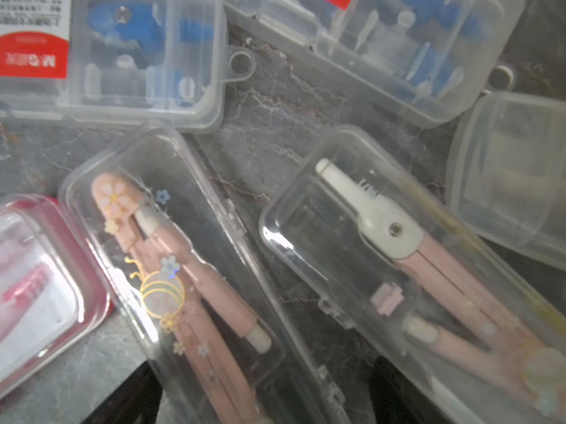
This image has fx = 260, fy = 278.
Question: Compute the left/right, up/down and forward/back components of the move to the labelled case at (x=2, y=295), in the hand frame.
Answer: 0.084 m to the left, 0.031 m up and 0.004 m forward.

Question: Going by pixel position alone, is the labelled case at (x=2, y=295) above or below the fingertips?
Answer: Above.

